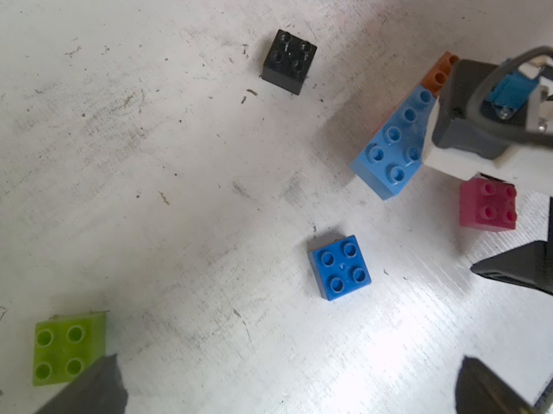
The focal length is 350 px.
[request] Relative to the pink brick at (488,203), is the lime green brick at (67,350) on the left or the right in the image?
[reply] left
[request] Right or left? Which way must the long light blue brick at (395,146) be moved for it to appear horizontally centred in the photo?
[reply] left
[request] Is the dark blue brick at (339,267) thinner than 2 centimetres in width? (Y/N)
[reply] N
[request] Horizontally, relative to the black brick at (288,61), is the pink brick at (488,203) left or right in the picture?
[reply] right
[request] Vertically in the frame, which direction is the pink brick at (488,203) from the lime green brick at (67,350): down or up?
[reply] up
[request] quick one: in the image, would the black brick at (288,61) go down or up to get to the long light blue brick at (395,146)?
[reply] down
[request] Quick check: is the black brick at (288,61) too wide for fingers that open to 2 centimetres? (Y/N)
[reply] Y
